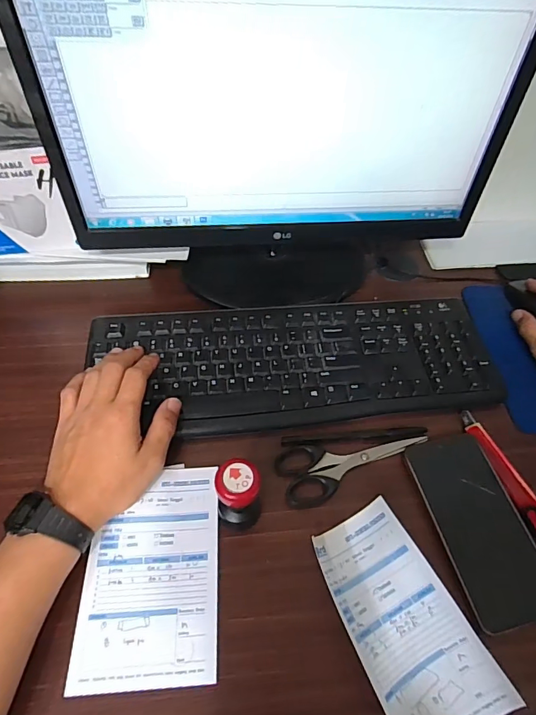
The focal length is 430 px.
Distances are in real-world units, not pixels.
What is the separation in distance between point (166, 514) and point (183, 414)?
0.311 ft

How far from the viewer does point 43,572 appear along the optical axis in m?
0.314

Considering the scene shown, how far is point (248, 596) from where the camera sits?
0.335 metres

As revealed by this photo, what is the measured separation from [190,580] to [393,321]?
345 millimetres

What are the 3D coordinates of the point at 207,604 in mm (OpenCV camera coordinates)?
(-47, 195, 336)

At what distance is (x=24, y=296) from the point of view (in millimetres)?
543

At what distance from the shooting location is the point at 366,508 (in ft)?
1.225

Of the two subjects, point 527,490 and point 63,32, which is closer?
point 63,32

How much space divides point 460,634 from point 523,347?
32.8 centimetres

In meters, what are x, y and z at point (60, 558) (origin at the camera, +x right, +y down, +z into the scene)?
(-0.157, 0.152, 0.324)

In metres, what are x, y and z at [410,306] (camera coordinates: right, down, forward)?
(0.175, -0.062, 0.523)

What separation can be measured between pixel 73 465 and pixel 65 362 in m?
0.184

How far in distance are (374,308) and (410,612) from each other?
315mm

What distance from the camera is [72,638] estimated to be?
319 mm

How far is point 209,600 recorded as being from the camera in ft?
1.108

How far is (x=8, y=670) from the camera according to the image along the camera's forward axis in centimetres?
28.5

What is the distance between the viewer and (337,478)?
397mm

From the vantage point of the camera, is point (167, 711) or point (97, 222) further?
point (97, 222)

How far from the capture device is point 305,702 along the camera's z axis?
0.293 m

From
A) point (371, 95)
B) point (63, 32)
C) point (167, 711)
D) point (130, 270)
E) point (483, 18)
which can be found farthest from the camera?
point (130, 270)

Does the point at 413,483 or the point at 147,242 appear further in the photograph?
the point at 147,242

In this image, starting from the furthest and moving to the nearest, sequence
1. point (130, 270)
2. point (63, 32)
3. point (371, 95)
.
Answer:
point (130, 270)
point (371, 95)
point (63, 32)

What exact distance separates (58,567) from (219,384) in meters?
0.206
